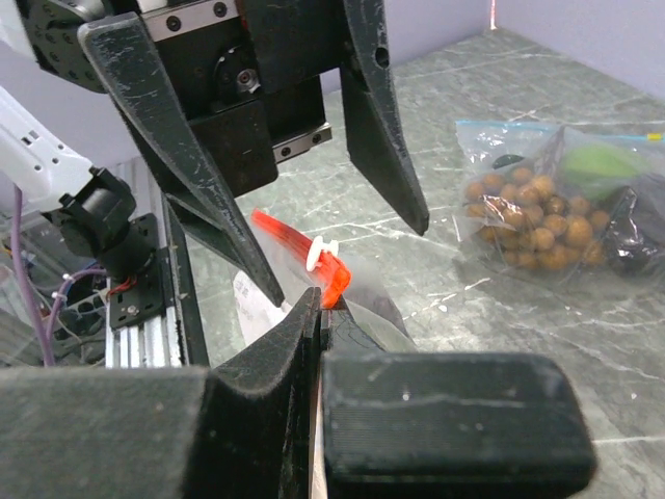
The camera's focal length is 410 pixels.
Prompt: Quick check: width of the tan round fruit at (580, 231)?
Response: Approximately 2.4 cm

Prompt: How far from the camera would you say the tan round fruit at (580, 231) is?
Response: Approximately 39.4 cm

